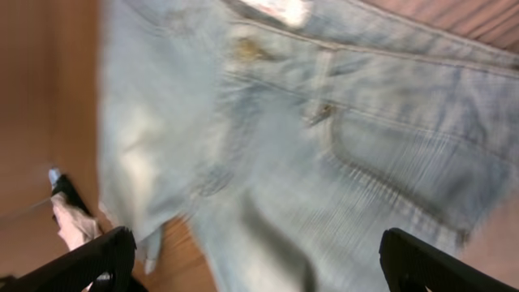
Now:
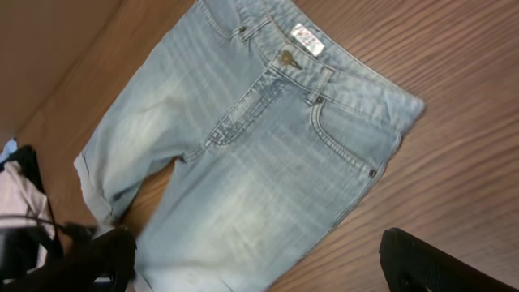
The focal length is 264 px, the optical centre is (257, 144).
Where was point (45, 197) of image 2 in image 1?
[93, 221]
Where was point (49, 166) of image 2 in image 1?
[85, 193]
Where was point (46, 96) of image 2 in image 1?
[51, 128]
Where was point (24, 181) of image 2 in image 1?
[72, 211]
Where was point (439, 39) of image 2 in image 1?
out of view
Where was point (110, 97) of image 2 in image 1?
[97, 126]
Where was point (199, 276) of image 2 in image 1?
out of view
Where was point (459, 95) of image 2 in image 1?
out of view
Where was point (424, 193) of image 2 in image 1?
out of view
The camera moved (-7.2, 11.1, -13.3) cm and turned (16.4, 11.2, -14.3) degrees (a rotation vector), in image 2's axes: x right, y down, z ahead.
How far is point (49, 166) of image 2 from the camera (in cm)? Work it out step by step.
Same point in image 1: (85, 193)
Lens distortion: small
Corrected for the turn = (85, 193) rotated by (-16.4, -11.2, 14.3) degrees = (-41, 228)
Shift in x = -41 - 49 = -90 px
Pixels from centre = -41 - 257 = -298 px
Depth = (focal length × move right - pixels from centre × move ahead) / shift = (264 × (-7.2) - (-298) × (-13.3)) / (-90) = (-1900.8 - 3963.4) / (-90) = -5864.2 / (-90) = 65.2 cm
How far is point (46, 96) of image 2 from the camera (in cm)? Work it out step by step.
Same point in image 1: (51, 128)
Lens distortion: small
Corrected for the turn = (51, 128) rotated by (-16.4, -11.2, 14.3) degrees = (-43, 140)
Shift in x = -43 - 46 = -89 px
Pixels from centre = -43 - 257 = -300 px
Depth = (focal length × move right - pixels from centre × move ahead) / shift = (264 × (-7.2) - (-300) × (-13.3)) / (-89) = (-1900.8 - 3990) / (-89) = -5890.8 / (-89) = 66.2 cm
